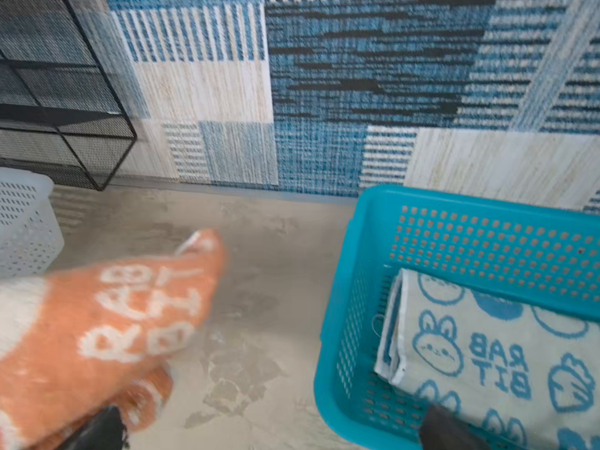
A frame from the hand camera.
If the folded teal-white rabbit towel located at <551, 370> swapped spots with whatever lies at the centre of the frame, would the centre item head left or right?
A: left
B: right
-> B
If the image is split into two equal columns numbered 0 and 1 from the right, which holds the folded teal-white rabbit towel located at <551, 370>, column 1 or column 0?
A: column 0
B: column 1
-> A
